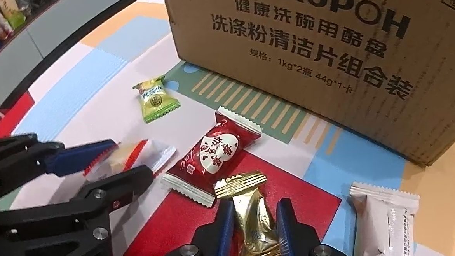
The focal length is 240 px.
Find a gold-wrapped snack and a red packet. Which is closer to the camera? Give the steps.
Gold-wrapped snack: at (258, 251), depth ≈ 11.4 cm
Red packet: at (213, 158), depth ≈ 13.7 cm
Depths: 11.4 < 13.7
Closer to the camera: gold-wrapped snack
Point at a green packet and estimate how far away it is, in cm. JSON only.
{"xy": [157, 103], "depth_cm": 17.8}
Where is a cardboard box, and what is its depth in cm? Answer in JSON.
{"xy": [364, 5], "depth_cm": 8.9}
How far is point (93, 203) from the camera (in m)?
0.093
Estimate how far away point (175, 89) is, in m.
0.197
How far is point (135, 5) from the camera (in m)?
0.325
